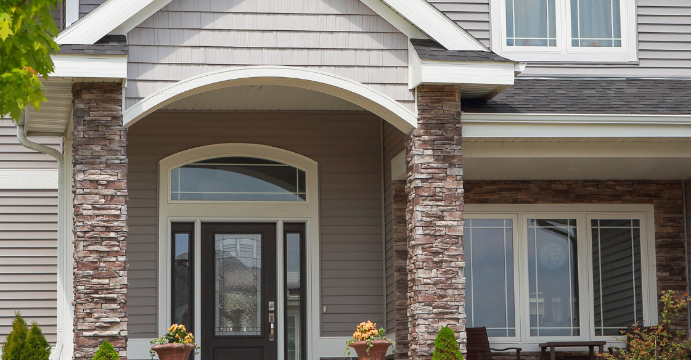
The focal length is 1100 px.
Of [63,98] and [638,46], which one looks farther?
[638,46]

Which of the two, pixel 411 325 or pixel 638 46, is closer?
pixel 411 325

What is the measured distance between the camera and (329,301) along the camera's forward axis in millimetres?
12544

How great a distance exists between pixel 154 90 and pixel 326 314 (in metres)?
3.92

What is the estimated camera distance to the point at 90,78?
30.7 ft

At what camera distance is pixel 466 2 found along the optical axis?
12645mm

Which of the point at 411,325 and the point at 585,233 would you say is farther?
the point at 585,233

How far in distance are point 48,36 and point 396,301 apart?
215 inches

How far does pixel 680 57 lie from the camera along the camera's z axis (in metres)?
12.7

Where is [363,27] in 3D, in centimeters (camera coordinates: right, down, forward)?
(17, -140, 1011)

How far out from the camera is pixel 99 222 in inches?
371

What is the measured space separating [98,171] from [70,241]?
8.14 feet

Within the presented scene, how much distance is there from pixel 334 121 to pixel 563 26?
2.86m

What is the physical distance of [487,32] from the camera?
497 inches

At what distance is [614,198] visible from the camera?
1284 cm

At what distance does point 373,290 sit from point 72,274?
11.7ft

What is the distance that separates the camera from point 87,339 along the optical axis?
9.20 meters

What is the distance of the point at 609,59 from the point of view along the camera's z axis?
496 inches

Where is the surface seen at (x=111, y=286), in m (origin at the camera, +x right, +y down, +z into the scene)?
(-1.97, 0.90, 9.32)

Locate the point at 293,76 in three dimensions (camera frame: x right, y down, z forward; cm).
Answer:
(-47, -93, 993)

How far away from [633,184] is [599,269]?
3.52 feet
